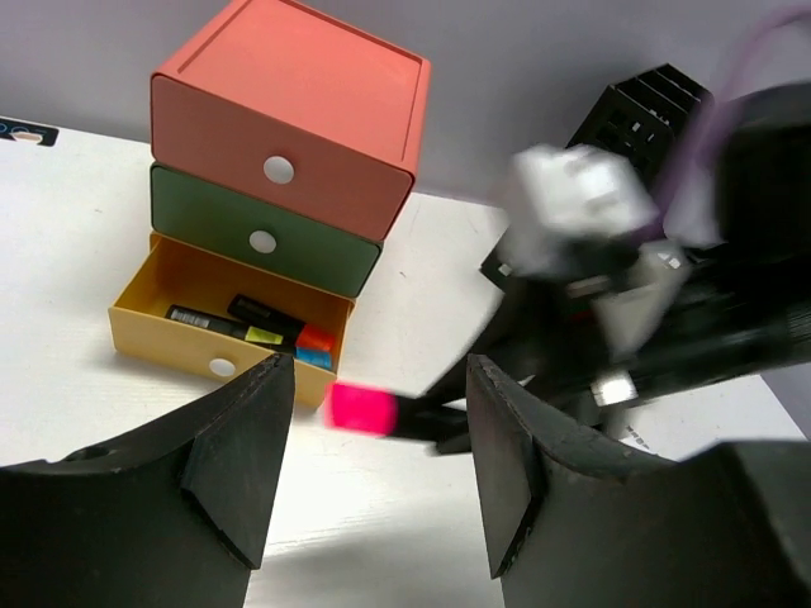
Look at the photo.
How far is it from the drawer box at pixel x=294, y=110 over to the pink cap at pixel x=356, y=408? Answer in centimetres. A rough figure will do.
22
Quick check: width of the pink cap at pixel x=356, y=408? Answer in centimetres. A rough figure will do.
2
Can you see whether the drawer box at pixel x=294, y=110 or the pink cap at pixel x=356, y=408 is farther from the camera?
drawer box
